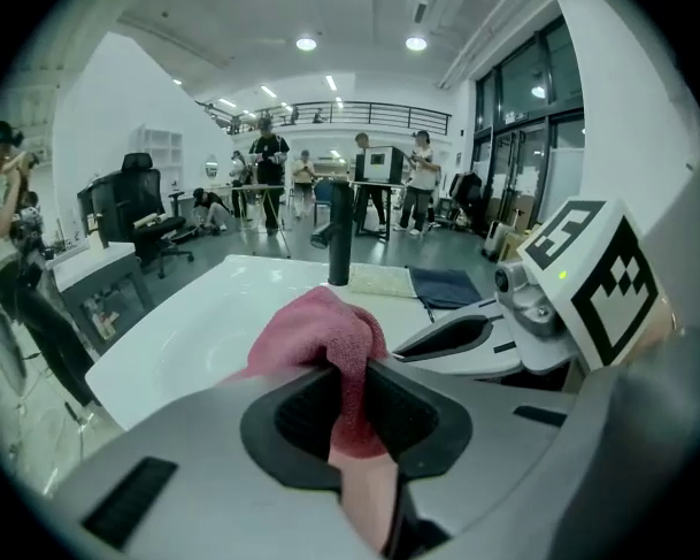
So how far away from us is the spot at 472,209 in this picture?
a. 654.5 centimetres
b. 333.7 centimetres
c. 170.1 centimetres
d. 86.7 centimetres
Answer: b.
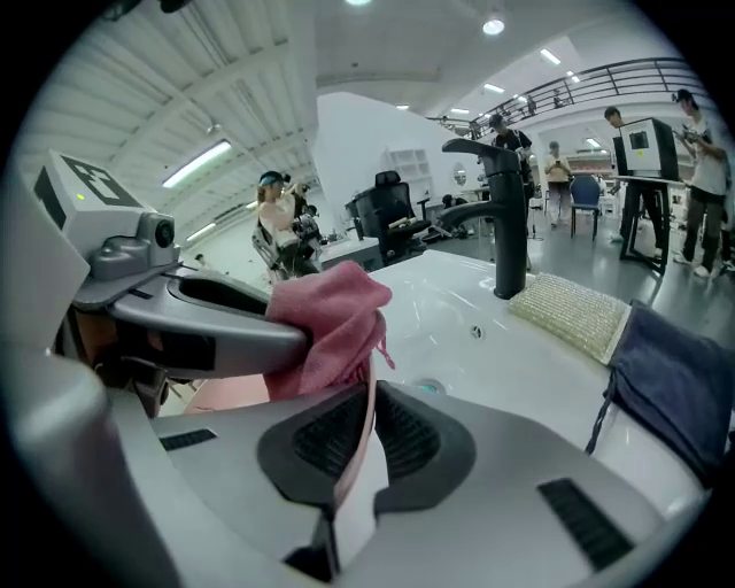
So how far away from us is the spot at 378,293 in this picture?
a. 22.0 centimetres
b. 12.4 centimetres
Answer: b.
